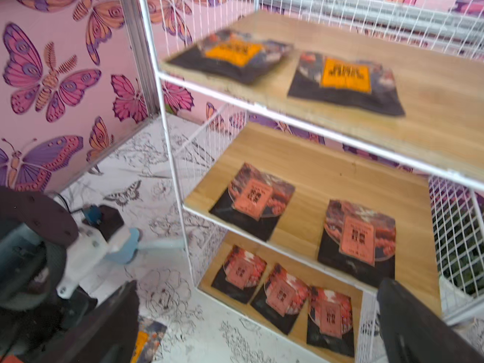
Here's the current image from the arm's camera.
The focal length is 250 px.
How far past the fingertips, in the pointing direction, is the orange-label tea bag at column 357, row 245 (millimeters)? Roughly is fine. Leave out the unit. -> 144
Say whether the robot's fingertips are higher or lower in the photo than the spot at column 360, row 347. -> higher
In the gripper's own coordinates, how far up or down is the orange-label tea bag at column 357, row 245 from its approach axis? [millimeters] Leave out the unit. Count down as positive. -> +120
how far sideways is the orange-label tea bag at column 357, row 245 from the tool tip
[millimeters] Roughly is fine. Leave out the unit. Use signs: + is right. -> +108
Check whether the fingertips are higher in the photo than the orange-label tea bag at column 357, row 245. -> no
